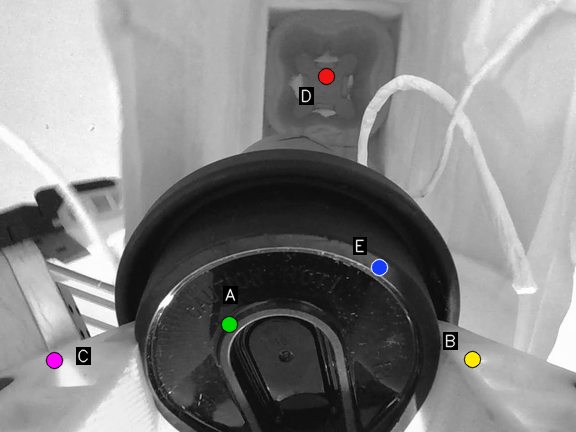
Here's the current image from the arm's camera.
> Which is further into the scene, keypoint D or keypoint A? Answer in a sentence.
Keypoint D is the farther one.
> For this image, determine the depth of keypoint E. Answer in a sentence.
That's 6.8 centimetres.
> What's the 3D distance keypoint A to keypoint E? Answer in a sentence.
My estimate is 3.3 centimetres.
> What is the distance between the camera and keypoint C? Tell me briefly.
About 7.2 centimetres from the camera.
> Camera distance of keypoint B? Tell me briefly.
Somewhere near 7.2 centimetres.
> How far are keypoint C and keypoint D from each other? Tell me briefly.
About 31.4 centimetres.
